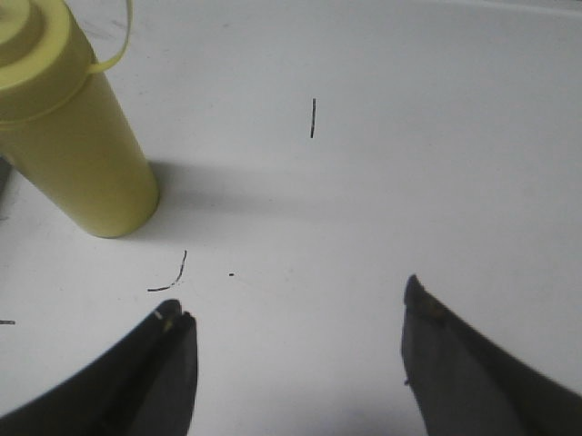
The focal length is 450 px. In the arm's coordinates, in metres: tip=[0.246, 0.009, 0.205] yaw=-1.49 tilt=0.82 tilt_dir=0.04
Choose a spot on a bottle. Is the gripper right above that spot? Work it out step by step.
Bottle: pixel (67, 138)
Where the gripper would land: (289, 389)
Offset right in the image ≈ -0.101 m
Offset up in the image ≈ 0.100 m
Image right, in the arm's axes = (cos(yaw), sin(yaw)) = (cos(-1.49), sin(-1.49)) = (0.081, -0.997)
Image up, in the arm's axes = (-sin(yaw), cos(yaw)) = (0.997, 0.081)
Move = offset right × image right + offset up × image up = -0.101 × (0.081, -0.997) + 0.100 × (0.997, 0.081) = (0.092, 0.109) m
New position = tip + move = (0.246, 0.009) + (0.092, 0.109) = (0.338, 0.118) m
Length of the move = √(0.092² + 0.109²) = 0.143 m
Lined up (within 0.02 m)? 0.143 ≥ 0.02, so no
